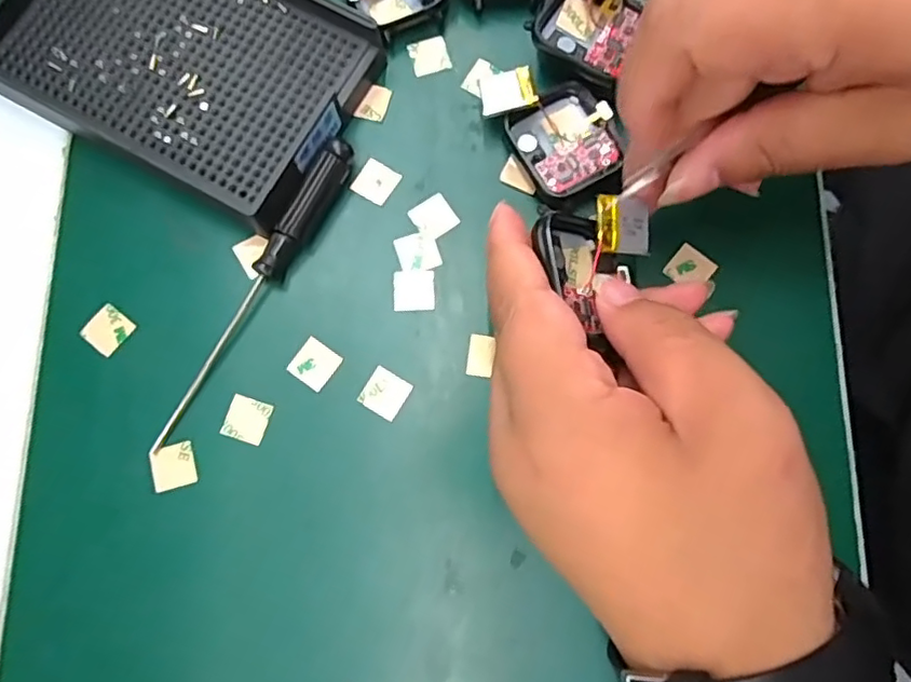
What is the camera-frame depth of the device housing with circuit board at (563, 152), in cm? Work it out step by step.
Opposite edges: (544, 94), (596, 188)
True size parallel to the image plane ≈ 4.2 cm
Size in pixels = √((596 - 544)² + (188 - 94)²) = 107 px
Focal length ≈ 640 px
Distance = focal length · true size / size in pixels = 640 · 4.2 / 107 = 25.1 cm
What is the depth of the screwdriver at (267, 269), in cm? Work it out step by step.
Opposite edges: (343, 138), (153, 454)
True size parallel to the image plane ≈ 13.6 cm
Size in pixels = √((343 - 153)² + (454 - 138)²) = 369 px
Distance = focal length · true size / size in pixels = 640 · 13.6 / 369 = 23.6 cm
